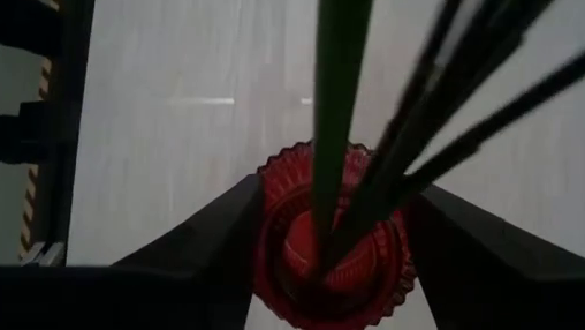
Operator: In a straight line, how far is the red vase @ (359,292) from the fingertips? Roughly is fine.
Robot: around 3 centimeters
